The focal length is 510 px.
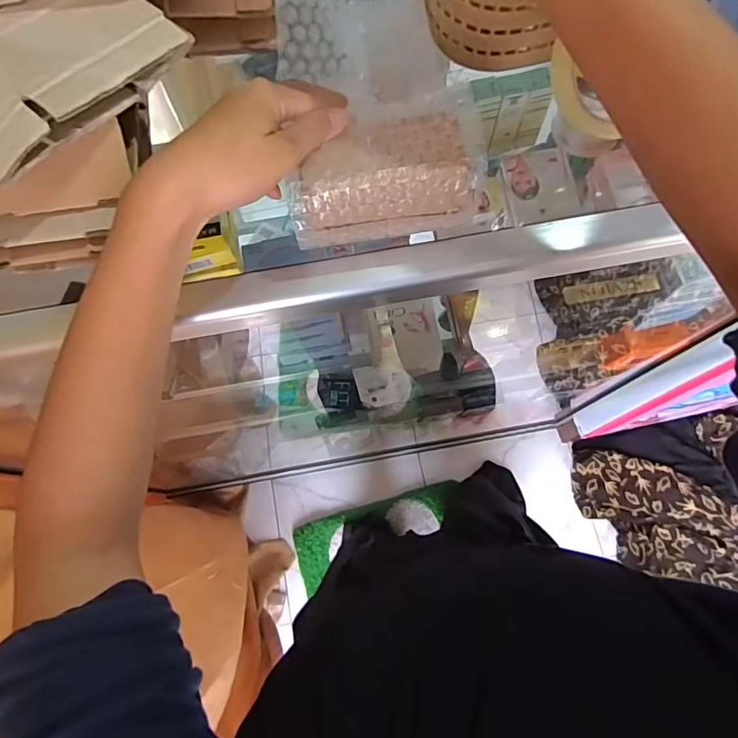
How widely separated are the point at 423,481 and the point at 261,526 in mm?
420

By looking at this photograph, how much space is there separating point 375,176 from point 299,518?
3.696 feet

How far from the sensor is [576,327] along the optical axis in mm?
1373

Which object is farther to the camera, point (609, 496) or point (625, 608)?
point (609, 496)

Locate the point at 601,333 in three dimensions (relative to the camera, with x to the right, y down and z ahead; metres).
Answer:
(0.610, -0.093, 1.351)

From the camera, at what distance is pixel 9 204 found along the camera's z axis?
12.20 inches

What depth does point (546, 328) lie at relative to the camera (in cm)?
138.3

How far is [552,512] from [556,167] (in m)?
0.944

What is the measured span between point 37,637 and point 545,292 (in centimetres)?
135.7

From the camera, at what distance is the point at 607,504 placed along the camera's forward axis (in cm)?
126.9

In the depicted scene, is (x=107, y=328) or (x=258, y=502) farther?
(x=258, y=502)

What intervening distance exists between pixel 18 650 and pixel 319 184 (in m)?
0.279

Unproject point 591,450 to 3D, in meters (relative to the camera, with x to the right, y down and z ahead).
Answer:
(0.553, 0.202, 1.279)

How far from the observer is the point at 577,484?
50.72 inches

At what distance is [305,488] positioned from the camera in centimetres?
131.5

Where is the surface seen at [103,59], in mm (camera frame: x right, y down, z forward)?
(-152, -178, 295)

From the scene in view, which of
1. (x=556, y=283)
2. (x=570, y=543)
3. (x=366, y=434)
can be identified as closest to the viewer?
(x=366, y=434)

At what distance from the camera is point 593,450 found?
1284mm

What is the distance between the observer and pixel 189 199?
269 millimetres

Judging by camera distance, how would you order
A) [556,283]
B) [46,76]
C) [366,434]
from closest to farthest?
1. [46,76]
2. [366,434]
3. [556,283]

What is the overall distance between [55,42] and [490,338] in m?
1.185

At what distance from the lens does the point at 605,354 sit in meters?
1.338

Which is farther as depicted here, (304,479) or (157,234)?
(304,479)
